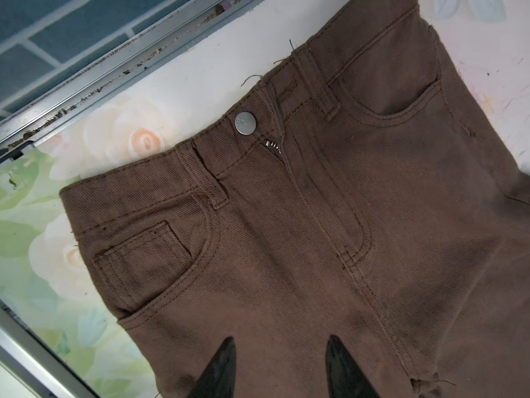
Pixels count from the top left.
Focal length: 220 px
The trousers located at (x=362, y=221) would fall on which page of a book spread, left or right, if the image is printed as-is?
A) right
B) left
-> A
As the camera sees it, on which side, right or left, is the button located at (x=245, y=119) free to be touched without a sideways swipe also catching the waistband located at (x=106, y=196)?
A) left
B) right
-> B
If a finger tracing straight across the picture must touch the waistband located at (x=106, y=196) before the button located at (x=245, y=119), does it start from the right or left?
A) left
B) right
-> A
